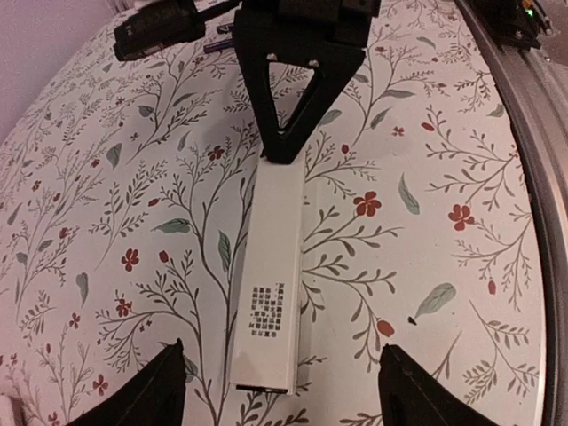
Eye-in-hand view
Can you estimate how far the point at x=423, y=311 is from the point at x=382, y=176?
1) 9 cm
2) 17 cm
Answer: 1
From this vantage point, how far off is the point at x=231, y=269?
1) 53 cm
2) 18 cm
3) 26 cm
4) 37 cm
Answer: 2
Guess how far the point at x=382, y=176 is from the lens.
1) 20 cm
2) 5 cm
3) 2 cm
4) 10 cm
Answer: 1
